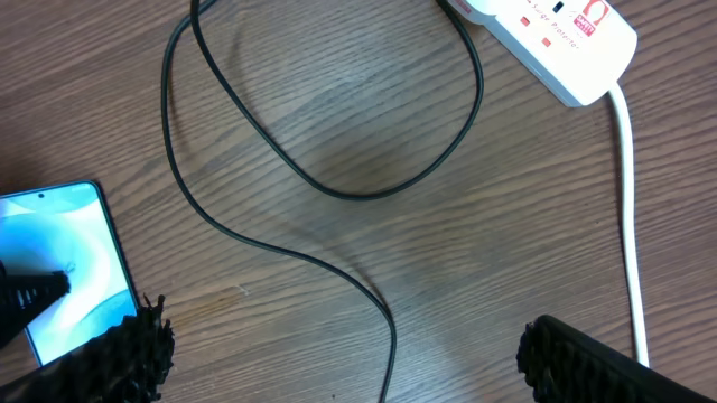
Laterally, the phone at x=58, y=239 lies away from the gripper tips by 259 mm to the left.
The range from the camera to the phone at x=58, y=239 is 314 mm.
